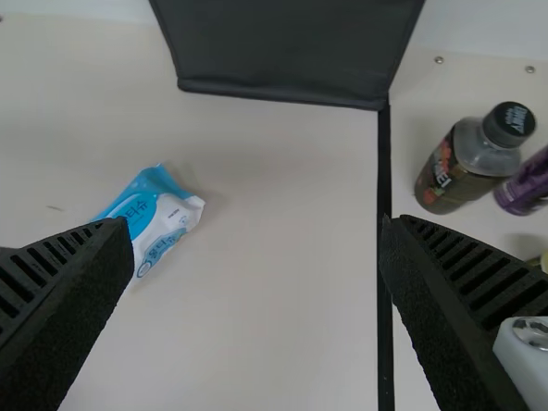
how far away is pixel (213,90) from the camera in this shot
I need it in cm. 51.9 centimetres
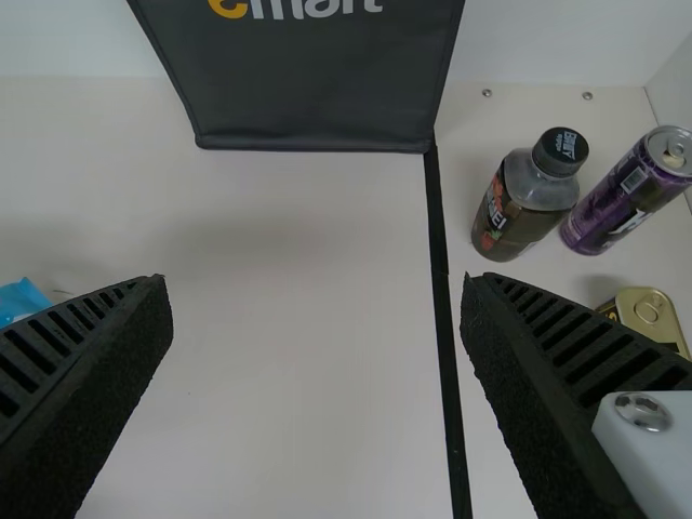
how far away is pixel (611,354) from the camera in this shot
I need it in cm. 7.9 centimetres
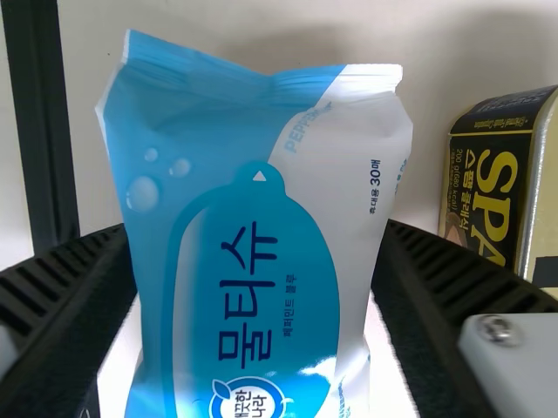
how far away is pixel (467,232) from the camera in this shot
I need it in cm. 12.5 centimetres
